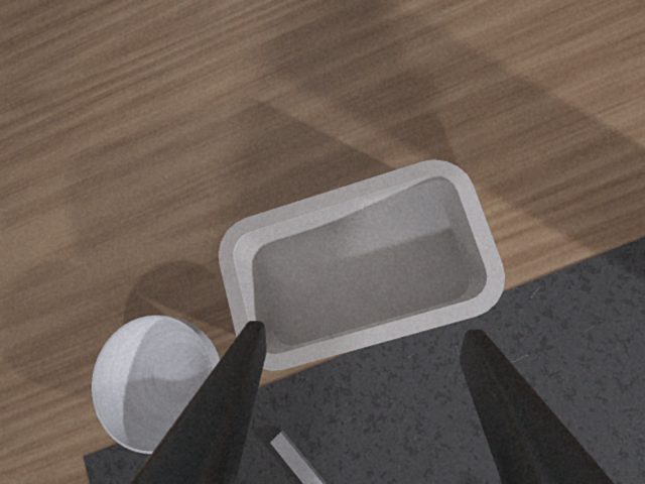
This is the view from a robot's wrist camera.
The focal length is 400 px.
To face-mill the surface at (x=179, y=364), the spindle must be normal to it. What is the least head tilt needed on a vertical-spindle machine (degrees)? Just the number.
0
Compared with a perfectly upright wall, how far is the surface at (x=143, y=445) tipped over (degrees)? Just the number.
6
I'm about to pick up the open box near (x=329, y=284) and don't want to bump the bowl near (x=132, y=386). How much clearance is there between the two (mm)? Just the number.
25
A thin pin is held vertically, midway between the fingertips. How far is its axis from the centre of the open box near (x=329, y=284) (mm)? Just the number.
35
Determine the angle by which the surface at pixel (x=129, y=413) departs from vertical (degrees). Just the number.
27
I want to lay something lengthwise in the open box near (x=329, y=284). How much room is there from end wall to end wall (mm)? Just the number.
133
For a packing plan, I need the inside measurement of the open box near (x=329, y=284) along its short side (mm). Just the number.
72
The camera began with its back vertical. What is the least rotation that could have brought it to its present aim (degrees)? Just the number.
78
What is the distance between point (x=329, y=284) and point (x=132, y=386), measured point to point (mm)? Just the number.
153
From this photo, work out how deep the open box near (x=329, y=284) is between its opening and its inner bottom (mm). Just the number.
45
